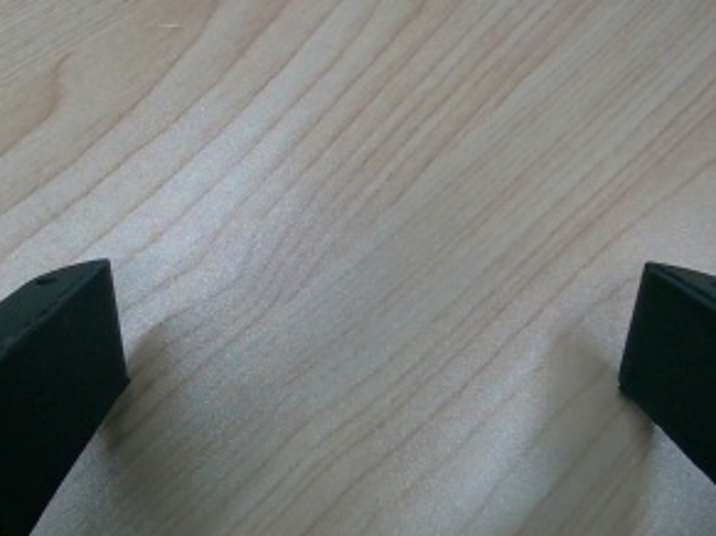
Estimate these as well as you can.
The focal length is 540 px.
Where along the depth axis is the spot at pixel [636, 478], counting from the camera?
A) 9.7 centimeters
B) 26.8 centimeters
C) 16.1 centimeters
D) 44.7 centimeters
A)
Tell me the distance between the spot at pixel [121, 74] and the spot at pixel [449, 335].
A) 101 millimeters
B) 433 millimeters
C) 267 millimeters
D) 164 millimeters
A)
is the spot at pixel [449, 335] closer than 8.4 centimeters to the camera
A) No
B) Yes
A)
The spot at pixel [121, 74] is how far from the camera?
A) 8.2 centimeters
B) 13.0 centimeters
B)
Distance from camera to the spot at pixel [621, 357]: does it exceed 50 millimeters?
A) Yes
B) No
A)
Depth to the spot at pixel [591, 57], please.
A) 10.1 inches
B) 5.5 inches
B)
